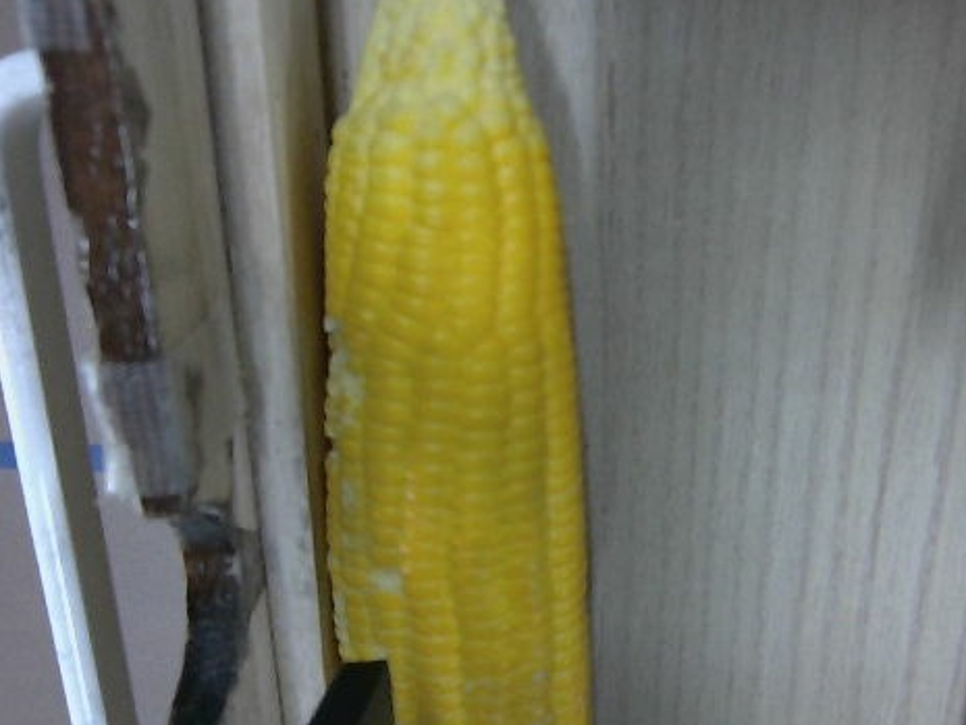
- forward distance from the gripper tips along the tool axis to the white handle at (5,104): 0.6 cm
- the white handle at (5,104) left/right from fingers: Left 11.0 cm
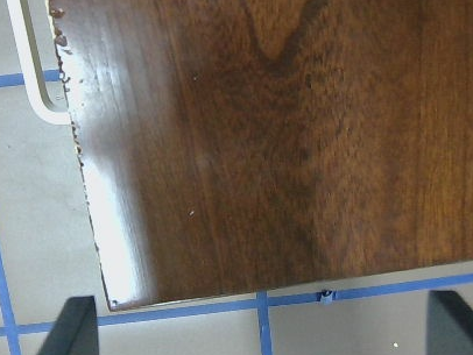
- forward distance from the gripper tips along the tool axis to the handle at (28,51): 15.4 cm
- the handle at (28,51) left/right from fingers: Left 12.0 cm
